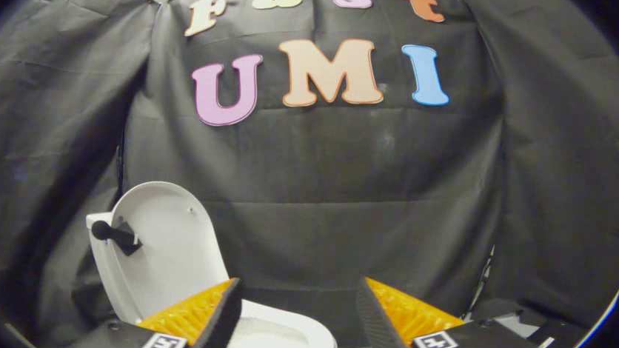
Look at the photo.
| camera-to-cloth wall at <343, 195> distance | 81.4 cm. |
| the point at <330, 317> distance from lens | 80.1 cm. |
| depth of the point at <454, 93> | 74.8 cm. |
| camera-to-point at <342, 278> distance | 80.6 cm. |
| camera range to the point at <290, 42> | 78.4 cm. |
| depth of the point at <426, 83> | 75.3 cm. |
